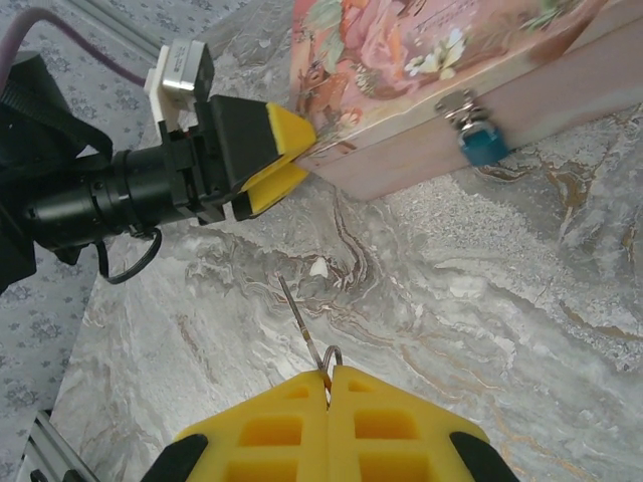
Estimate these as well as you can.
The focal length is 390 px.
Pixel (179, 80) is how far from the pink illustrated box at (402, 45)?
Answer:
about 6 inches
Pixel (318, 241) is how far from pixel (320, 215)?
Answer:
about 1 inch
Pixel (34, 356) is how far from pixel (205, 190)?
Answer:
about 26 inches
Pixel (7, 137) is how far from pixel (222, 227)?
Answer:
about 10 inches
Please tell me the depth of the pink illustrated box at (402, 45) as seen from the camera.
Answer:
about 9 inches
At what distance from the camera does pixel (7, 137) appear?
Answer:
about 9 inches
